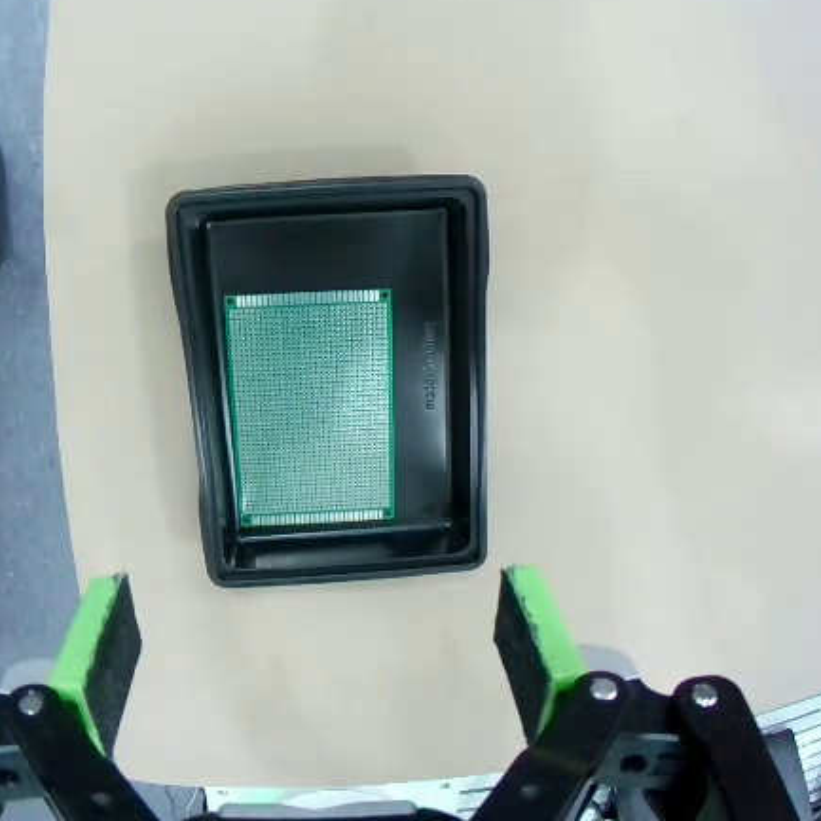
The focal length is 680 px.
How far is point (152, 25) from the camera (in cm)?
29.0
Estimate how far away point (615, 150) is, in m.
0.312
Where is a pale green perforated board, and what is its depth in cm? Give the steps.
Pixel: (310, 355)
Edge pixels: (307, 292), (318, 521)
Size in pixels = √((318 − 307)² + (521 − 292)²) = 229 px
True size ≈ 11.7 cm
Depth = focal length × true size ÷ size in pixels = 680 × 11.7 ÷ 229 = 34.7 cm
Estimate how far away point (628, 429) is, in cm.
34.6
